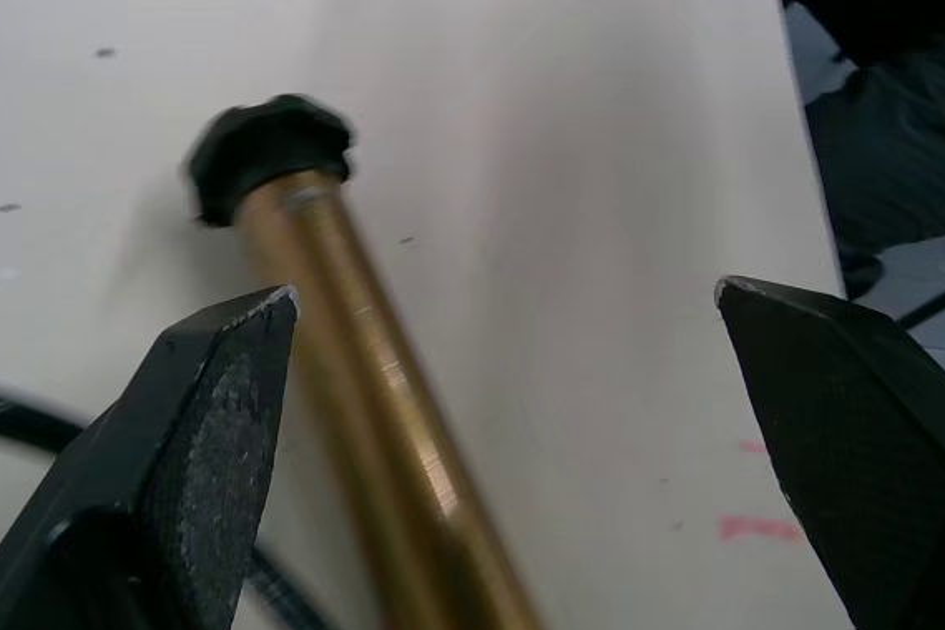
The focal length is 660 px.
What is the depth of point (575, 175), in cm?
21.2
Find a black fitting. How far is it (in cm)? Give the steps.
Position in the image: (253, 147)
Opposite edges: (192, 181), (344, 122)
Span in pixels = sqrt((344 - 192)^2 + (181 - 122)^2) = 163 px
Physical span: about 4.0 cm
Distance = focal length * physical span / span in pixels = 660 * 4.0 / 163 = 16.2 cm
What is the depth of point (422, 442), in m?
0.14
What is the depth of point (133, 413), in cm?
6.3
